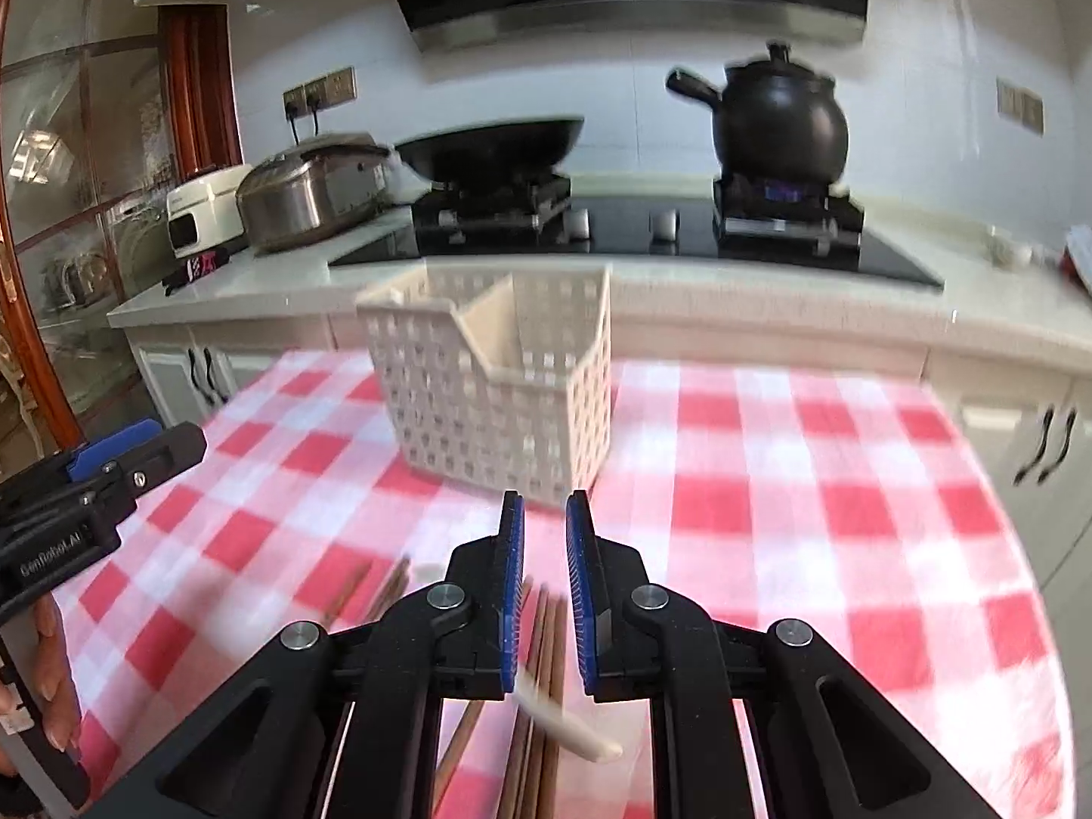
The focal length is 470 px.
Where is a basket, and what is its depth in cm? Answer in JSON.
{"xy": [504, 430], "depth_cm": 28.4}
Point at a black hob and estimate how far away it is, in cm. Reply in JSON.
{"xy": [617, 219], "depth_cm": 63.6}
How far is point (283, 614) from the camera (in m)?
0.243
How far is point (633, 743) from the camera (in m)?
0.170
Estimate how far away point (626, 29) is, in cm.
72.8
